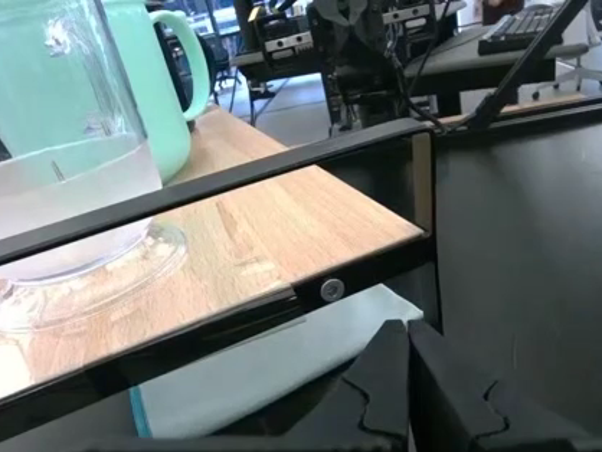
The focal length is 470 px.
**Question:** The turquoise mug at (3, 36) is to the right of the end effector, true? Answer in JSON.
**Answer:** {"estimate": false}

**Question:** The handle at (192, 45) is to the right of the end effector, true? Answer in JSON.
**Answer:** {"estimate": false}

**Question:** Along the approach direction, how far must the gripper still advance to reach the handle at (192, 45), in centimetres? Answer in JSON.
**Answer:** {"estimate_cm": 21.1}

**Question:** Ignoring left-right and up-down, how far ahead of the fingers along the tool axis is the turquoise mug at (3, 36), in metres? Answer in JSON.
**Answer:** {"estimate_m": 0.064}

